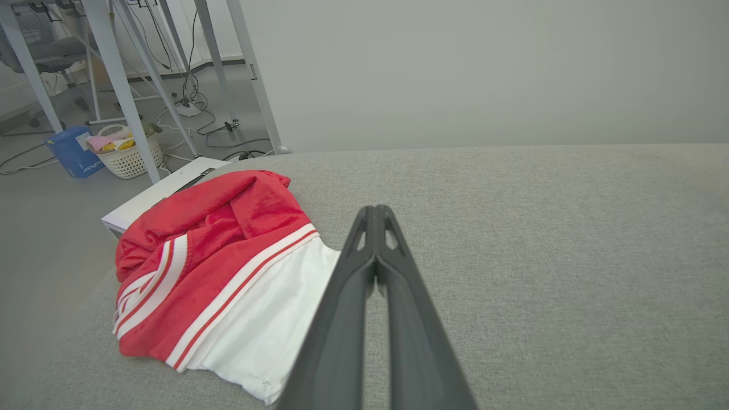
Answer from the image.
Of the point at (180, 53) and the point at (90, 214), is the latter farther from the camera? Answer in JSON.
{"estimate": false}
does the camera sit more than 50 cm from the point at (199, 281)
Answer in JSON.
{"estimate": false}
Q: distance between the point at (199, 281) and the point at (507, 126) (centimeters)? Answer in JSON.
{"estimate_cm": 65.2}
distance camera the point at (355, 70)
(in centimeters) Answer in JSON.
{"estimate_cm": 60.6}
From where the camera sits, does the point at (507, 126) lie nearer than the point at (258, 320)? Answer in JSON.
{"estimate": false}
